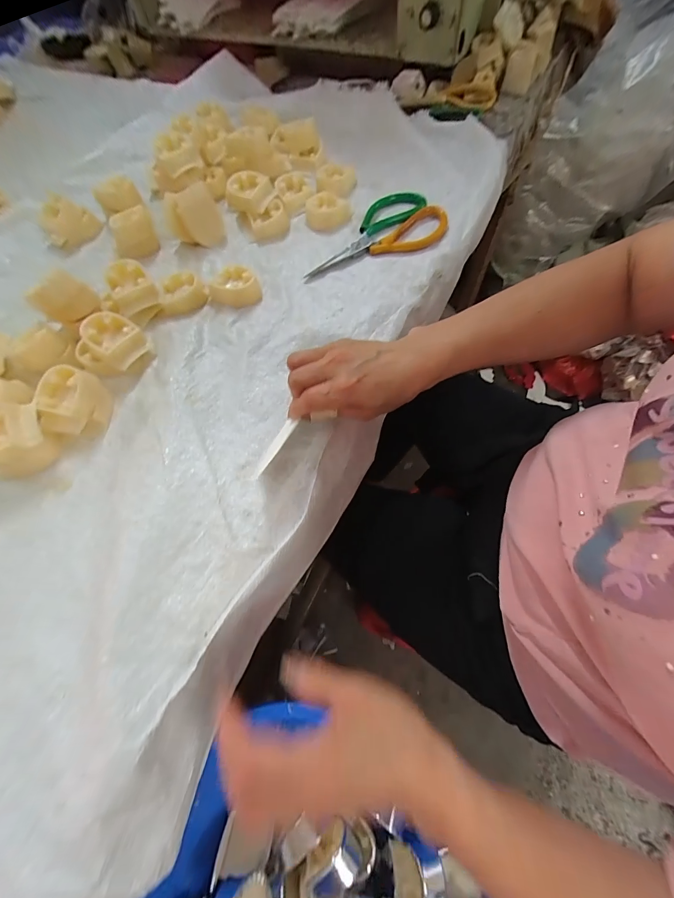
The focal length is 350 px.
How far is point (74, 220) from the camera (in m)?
0.45
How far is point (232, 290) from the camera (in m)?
0.39
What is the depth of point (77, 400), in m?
0.32
